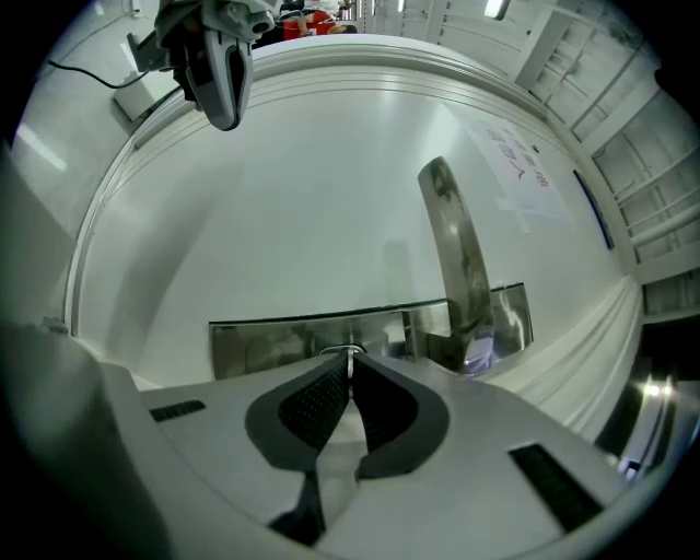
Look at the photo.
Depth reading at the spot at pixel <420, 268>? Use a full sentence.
The spot at pixel <420, 268> appears at a camera distance of 14.9 centimeters.
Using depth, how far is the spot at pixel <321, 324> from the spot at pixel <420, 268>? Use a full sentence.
The direct distance between the spot at pixel <321, 324> and the spot at pixel <420, 268> works out to 10.3 centimeters.
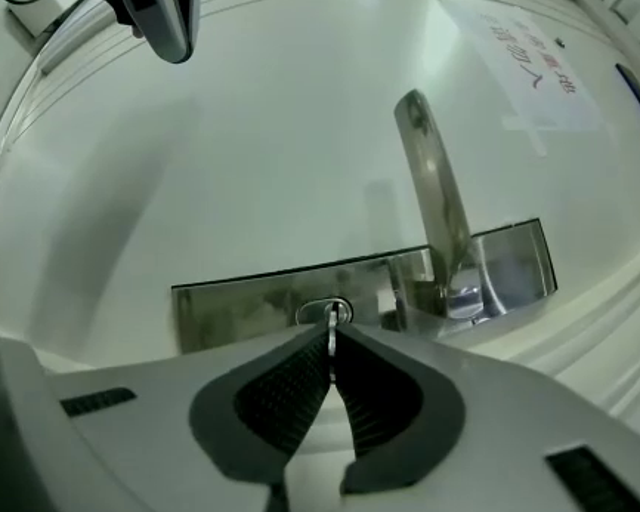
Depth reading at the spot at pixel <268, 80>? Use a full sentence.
The spot at pixel <268, 80> appears at a camera distance of 19.8 centimeters.
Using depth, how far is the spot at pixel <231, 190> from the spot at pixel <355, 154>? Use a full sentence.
The direct distance between the spot at pixel <231, 190> and the spot at pixel <355, 154> works out to 11.6 centimeters.
